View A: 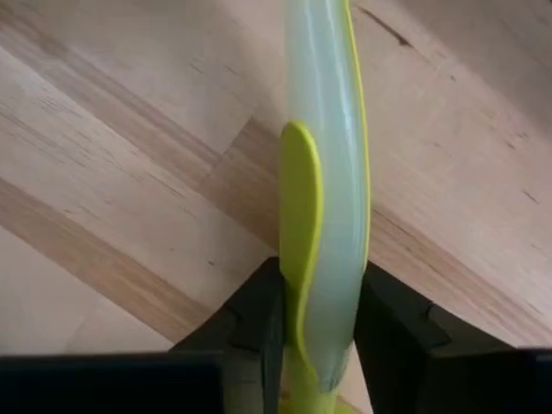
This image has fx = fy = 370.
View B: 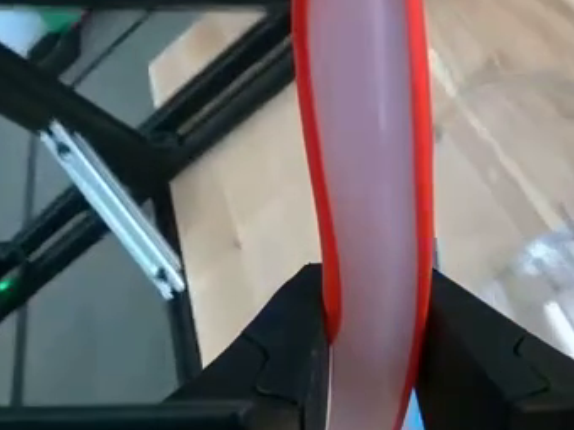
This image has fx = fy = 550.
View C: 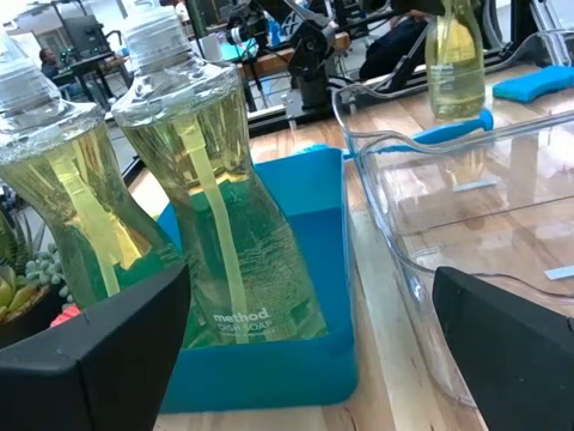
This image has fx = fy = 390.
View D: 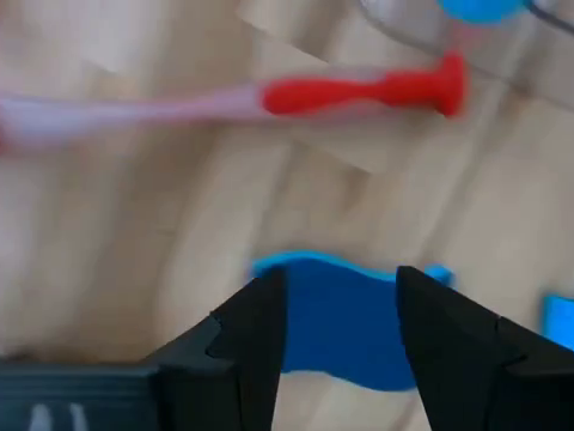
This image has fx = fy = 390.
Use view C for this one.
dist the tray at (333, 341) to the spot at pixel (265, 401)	0.08 m
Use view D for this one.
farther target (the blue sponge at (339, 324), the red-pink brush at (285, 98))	The blue sponge
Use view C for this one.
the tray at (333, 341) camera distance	0.21 m
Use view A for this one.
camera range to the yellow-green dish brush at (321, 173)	0.08 m
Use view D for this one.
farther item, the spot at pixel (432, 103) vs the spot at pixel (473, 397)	The spot at pixel (432, 103)
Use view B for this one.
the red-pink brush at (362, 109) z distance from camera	0.07 m
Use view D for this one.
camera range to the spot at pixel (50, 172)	0.20 m
